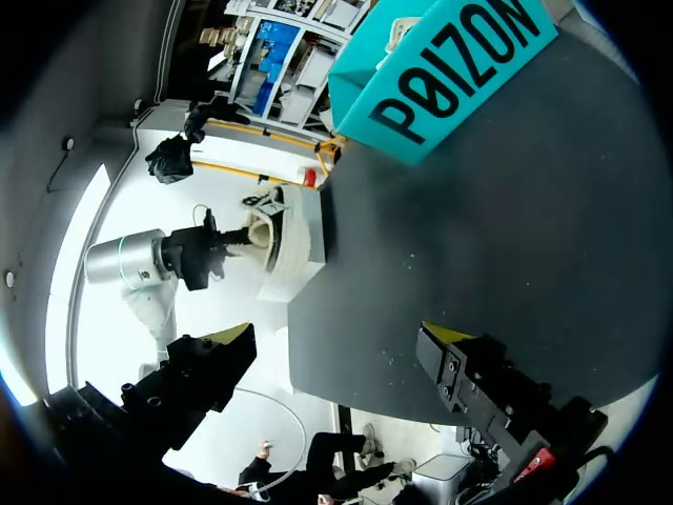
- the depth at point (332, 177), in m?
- Depth: 0.683 m.
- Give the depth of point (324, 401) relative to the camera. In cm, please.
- I'd say 153.4 cm.
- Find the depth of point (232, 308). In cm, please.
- I'd estimate 155.6 cm.
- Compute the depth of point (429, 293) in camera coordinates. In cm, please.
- Somewhere near 29.4 cm.
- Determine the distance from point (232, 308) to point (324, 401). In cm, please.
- Around 106.6 cm, point to point.
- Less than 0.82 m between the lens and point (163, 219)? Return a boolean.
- false
